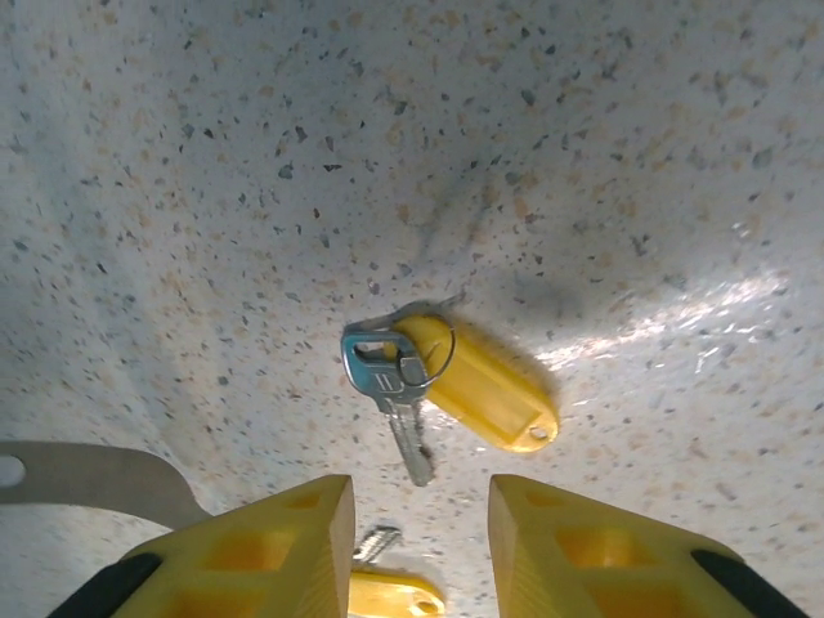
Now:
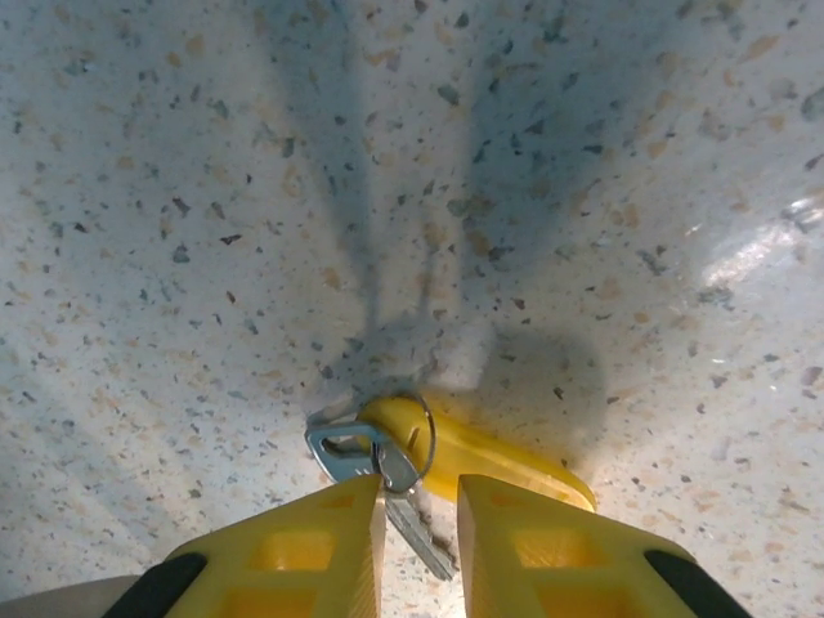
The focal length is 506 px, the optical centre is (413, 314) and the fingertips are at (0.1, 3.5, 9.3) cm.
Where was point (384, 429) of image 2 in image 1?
[411, 340]
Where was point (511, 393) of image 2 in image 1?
[515, 329]
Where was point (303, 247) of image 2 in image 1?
[387, 185]
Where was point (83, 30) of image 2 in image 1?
out of view
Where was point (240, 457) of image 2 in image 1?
[275, 352]
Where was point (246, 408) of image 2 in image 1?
[296, 309]
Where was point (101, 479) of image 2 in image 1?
[139, 355]
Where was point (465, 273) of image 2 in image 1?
[505, 229]
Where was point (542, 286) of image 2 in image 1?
[558, 249]
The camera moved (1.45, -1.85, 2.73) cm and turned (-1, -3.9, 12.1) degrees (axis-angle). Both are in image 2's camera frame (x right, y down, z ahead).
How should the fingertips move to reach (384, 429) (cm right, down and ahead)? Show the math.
In image 1: (411, 340)
Lens distortion: small
With the camera's turn undone = (411, 340) rotated by (1, 3.9, -12.1) degrees = (450, 327)
Disparity in y = 327 − 429 = -102 px
Pixels from centre = 327 − 314 = 13 px
Depth = (focal length × move down − pixels from centre × move ahead) ÷ disparity = (506 × (-1.85) − 13 × 2.73) ÷ (-102) = (-936.1 − 35.49) ÷ (-102) = -971.59 ÷ (-102) = 9.5 cm
Right of the camera = (x − centre x) × depth ÷ focal length = (384 − 413) × 9.5 ÷ 506 = -0.5 cm
Down from the camera = (y − centre y) × depth ÷ focal length = (429 − 314) × 9.5 ÷ 506 = 2.2 cm
Offset = (right, down, depth) − fingertips = (-0.5, 2.2, 9.5) − (0.1, 3.5, 9.3) = (-0.6, -1.3, 0.2) cm
Is that point where the fingertips would close? maybe
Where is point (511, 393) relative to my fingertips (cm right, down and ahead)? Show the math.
In image 1: (515, 329)
Lens distortion: small
With the camera's turn undone = (515, 329) rotated by (1, 3.9, -12.1) degrees = (551, 295)
Disparity in y = 295 − 393 = -98 px
Pixels from centre = 295 − 314 = -19 px
Depth = (focal length × move down − pixels from centre × move ahead) ÷ disparity = (506 × (-1.85) − (-19) × 2.73) ÷ (-98) = (-936.1 − (-51.87)) ÷ (-98) = -884.23 ÷ (-98) = 9.0 cm
Right of the camera = (x − centre x) × depth ÷ focal length = (511 − 413) × 9.0 ÷ 506 = 1.7 cm
Down from the camera = (y − centre y) × depth ÷ focal length = (393 − 314) × 9.0 ÷ 506 = 1.4 cm
Offset = (right, down, depth) − fingertips = (1.7, 1.4, 9.0) − (0.1, 3.5, 9.3) = (1.6, -2.1, -0.3) cm
Is that point where the fingertips would close? no
